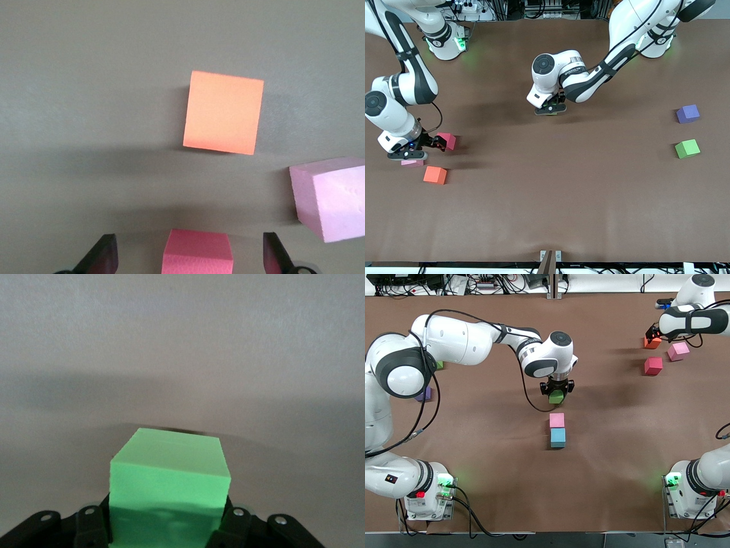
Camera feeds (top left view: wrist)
would 1.9 centimetres of forward travel leave the gripper short of the red block at (x=196, y=271)
yes
To center the red block at (x=196, y=271) on the gripper's axis, what sideways and vertical motion is required? Report lengths in cm. Just the number. Count right and up as positive.
0.3, -4.9
